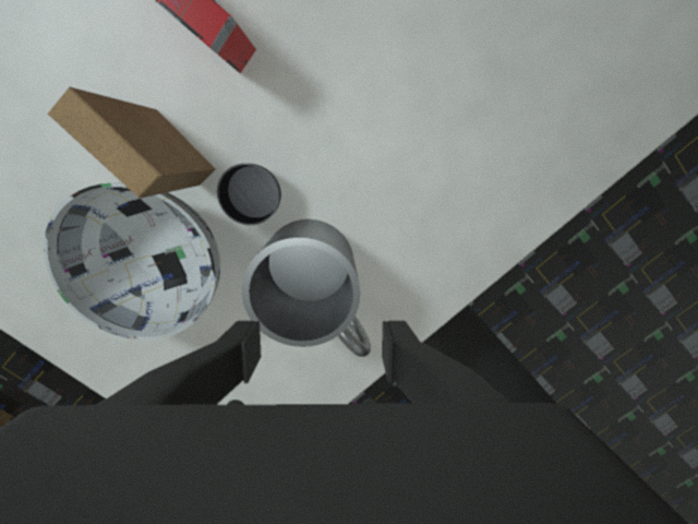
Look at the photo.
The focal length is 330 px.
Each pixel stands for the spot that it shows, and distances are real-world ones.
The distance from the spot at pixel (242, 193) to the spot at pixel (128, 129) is 8.7 centimetres.
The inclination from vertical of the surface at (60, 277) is 5 deg.
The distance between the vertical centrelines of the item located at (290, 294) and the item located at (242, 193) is 7.1 centimetres.
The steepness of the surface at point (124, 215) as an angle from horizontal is 42 deg.
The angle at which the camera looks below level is 72 deg.
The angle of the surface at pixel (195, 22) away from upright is 90 deg.
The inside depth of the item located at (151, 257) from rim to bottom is 4.6 centimetres.
